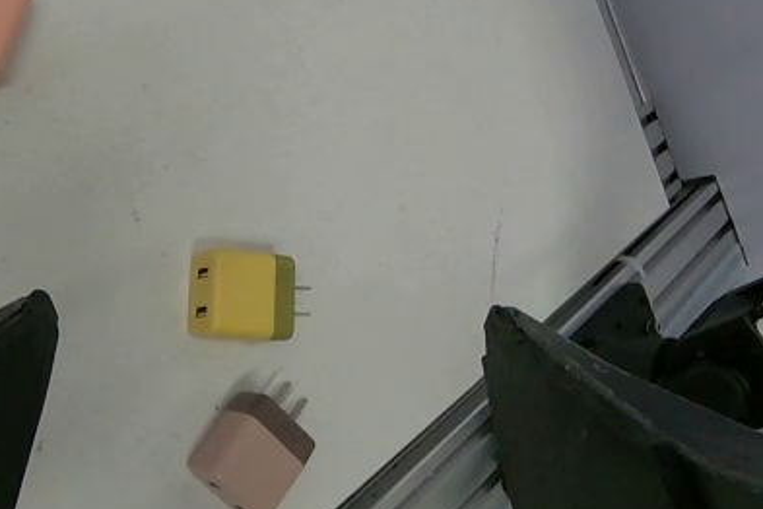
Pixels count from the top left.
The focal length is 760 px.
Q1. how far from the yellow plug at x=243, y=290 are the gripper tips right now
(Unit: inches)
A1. 8.1

